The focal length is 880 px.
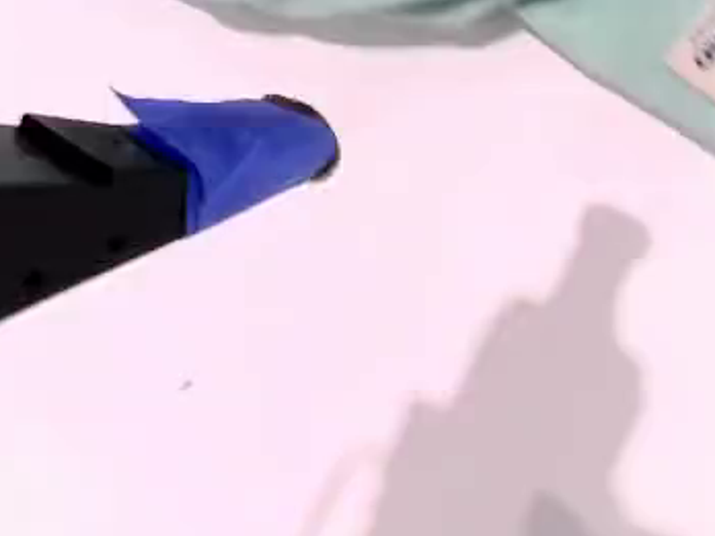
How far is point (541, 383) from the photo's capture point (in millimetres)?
213

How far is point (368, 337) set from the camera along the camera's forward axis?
24.3cm

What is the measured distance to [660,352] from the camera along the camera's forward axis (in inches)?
7.59

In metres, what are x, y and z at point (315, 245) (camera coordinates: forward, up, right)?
(0.250, 0.007, -0.012)

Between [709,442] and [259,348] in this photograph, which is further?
[259,348]

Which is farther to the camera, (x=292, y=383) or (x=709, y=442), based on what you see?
(x=292, y=383)

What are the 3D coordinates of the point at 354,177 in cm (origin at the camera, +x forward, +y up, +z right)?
(23.9, 2.7, -0.1)

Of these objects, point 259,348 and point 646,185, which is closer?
point 646,185

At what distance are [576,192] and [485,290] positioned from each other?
0.119 feet

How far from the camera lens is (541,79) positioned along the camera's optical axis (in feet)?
0.660

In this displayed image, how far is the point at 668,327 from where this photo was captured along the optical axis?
19.1 cm

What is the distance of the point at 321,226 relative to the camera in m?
0.248

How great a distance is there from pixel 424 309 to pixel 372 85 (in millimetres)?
67

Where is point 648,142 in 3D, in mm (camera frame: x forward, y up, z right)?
(188, 30, 64)

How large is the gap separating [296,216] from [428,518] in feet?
0.311

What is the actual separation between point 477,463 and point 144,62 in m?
0.170

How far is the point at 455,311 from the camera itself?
225mm

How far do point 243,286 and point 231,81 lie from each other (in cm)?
6.8

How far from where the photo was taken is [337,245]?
24.5 cm

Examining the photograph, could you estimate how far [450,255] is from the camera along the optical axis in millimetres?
223
